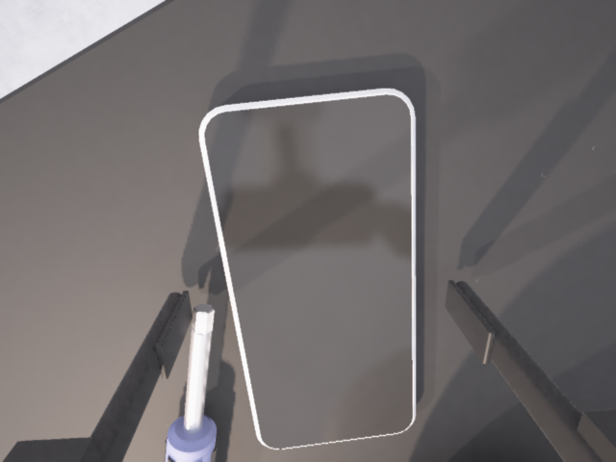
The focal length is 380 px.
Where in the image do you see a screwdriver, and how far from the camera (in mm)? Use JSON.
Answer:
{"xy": [194, 429], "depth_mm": 166}

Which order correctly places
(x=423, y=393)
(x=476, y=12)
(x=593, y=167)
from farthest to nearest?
(x=423, y=393) > (x=593, y=167) > (x=476, y=12)

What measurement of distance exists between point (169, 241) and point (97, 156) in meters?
0.041

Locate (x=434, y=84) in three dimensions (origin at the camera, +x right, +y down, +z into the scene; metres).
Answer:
(0.047, -0.054, 0.139)

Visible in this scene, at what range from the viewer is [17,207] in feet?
0.472

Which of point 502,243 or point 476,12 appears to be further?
point 502,243

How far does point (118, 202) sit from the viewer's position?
0.478ft

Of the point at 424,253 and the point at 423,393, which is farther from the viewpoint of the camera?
the point at 423,393

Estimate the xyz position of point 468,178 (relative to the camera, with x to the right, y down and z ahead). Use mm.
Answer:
(65, -21, 152)

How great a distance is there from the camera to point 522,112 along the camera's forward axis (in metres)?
0.145

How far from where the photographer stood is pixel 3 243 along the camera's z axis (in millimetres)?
148

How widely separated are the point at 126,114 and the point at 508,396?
0.218 meters

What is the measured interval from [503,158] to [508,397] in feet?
0.407

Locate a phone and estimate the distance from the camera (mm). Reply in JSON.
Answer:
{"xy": [320, 260], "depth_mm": 151}

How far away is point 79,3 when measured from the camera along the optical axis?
0.827 meters

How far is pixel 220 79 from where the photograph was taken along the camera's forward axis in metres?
0.134

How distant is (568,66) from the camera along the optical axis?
0.140m

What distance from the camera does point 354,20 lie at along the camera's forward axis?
13.0cm
